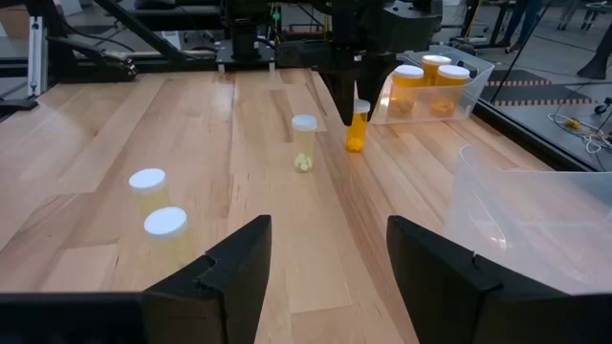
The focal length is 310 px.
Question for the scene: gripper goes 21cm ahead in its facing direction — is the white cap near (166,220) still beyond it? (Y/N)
N.

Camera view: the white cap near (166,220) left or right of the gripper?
left

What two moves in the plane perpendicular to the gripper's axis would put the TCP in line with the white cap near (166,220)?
Left 10.3cm, down 4.7cm.

